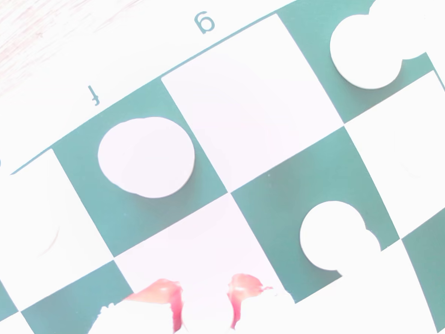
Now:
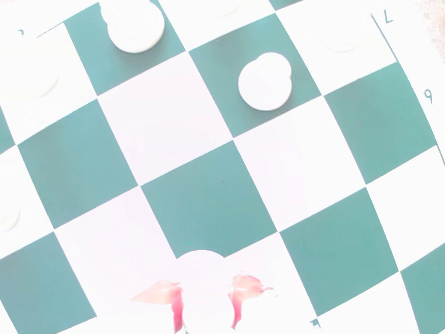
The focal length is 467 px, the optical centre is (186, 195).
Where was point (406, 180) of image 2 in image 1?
out of view
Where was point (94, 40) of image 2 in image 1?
[98, 176]
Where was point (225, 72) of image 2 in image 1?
[281, 219]
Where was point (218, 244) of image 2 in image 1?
out of view
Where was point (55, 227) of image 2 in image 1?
out of view
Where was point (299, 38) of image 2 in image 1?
[375, 162]
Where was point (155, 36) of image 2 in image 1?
[184, 174]
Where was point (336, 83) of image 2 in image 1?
[416, 219]
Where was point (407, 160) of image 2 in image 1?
out of view
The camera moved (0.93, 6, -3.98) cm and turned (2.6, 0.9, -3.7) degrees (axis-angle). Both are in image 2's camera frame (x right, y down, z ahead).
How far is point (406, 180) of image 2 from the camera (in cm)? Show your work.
Match in image 1: out of view, so can't triangulate
Depth by eye ≈ 16.3 cm
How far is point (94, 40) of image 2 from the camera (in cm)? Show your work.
Match in image 1: (98, 176)
Lens distortion: too large to triangulate
Depth by eye ≈ 17.0 cm
